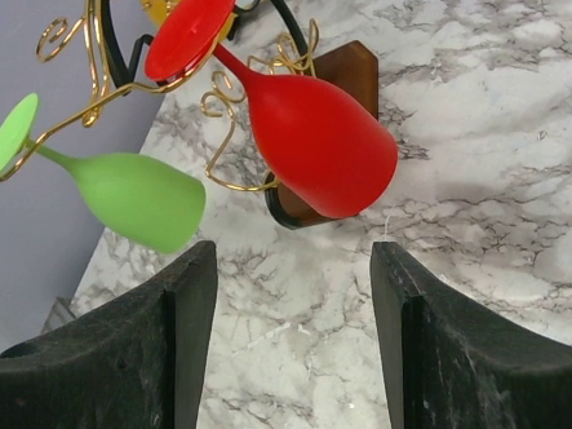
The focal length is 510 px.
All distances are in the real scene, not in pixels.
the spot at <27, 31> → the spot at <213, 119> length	30.5 cm
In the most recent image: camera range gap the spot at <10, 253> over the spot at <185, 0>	52.9 cm
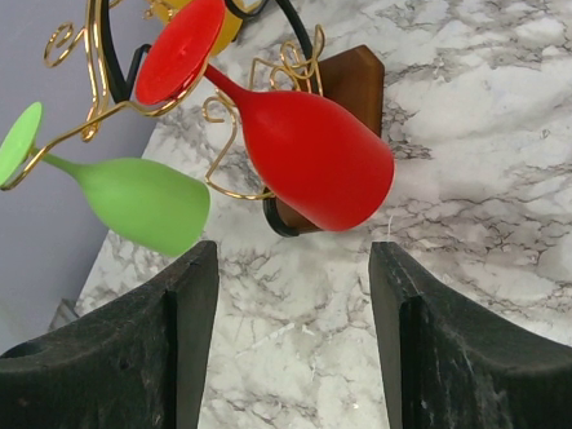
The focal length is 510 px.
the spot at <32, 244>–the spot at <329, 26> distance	58.3 cm
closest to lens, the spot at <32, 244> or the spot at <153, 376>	the spot at <153, 376>
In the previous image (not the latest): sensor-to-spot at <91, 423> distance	6.6 cm
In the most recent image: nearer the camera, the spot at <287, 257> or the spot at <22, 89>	the spot at <287, 257>
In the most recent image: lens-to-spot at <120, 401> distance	7.4 cm
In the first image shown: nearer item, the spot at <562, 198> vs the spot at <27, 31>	the spot at <562, 198>
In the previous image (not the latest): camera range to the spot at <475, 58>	46.9 cm
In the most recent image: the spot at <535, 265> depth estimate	37.8 cm
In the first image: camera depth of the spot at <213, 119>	74.6 cm
